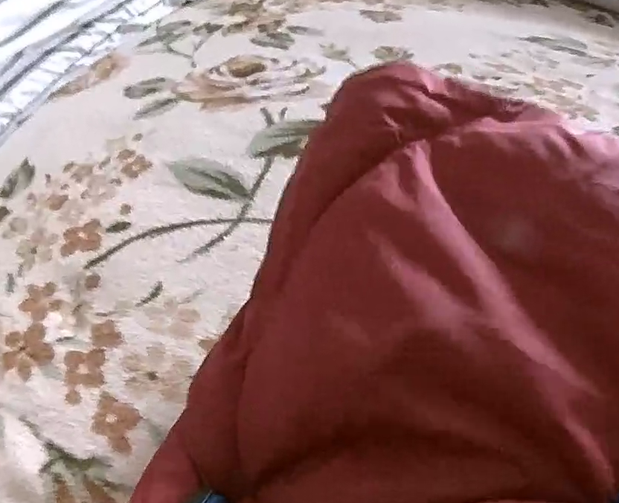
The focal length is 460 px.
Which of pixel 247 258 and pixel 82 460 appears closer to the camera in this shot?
pixel 82 460

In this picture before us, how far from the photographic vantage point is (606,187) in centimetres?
10.4

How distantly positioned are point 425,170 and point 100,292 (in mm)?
234

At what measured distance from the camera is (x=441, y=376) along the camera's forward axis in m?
0.093

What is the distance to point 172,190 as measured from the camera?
13.19 inches

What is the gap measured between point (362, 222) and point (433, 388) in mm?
44

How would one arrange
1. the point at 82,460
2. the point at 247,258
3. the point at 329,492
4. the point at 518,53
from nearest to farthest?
the point at 329,492
the point at 82,460
the point at 247,258
the point at 518,53

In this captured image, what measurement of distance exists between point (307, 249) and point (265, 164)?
0.229 meters

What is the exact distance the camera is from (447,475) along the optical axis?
3.45 inches

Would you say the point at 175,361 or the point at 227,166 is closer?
the point at 175,361

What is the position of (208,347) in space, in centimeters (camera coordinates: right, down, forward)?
(-5.4, 4.8, 23.5)

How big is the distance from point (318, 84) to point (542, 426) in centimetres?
38.9

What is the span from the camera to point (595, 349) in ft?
0.302

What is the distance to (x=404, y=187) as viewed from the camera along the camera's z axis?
0.376ft

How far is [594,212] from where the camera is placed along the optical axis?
3.98 inches

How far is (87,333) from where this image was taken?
0.838 ft

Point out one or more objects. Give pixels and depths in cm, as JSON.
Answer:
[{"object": "floral bedspread", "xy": [43, 312], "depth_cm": 27.5}, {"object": "dark red quilted jacket", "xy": [525, 299], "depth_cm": 10.0}]

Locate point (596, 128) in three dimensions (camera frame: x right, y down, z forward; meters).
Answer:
(0.238, -0.122, 0.340)
